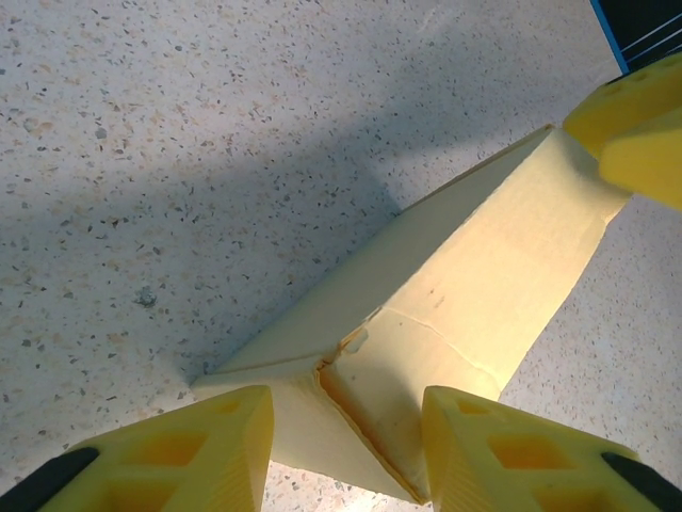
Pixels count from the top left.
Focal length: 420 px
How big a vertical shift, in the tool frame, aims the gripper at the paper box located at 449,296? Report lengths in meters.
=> up by 0.015 m
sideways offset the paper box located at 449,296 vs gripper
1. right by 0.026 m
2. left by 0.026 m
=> 1.
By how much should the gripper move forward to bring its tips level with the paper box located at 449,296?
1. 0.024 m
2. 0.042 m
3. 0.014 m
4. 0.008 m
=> 1.
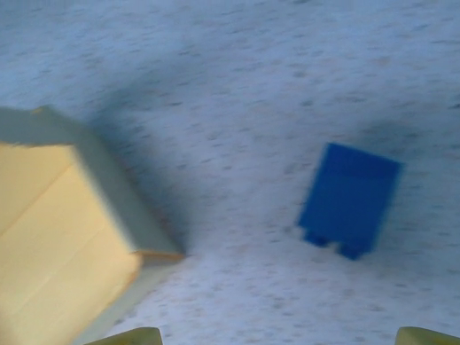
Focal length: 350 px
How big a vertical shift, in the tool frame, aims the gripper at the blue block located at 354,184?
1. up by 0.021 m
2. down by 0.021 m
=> 1.
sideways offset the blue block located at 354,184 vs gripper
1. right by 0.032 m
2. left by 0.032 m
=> 1.
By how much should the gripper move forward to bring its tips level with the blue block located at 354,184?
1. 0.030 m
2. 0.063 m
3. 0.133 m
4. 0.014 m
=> 2.
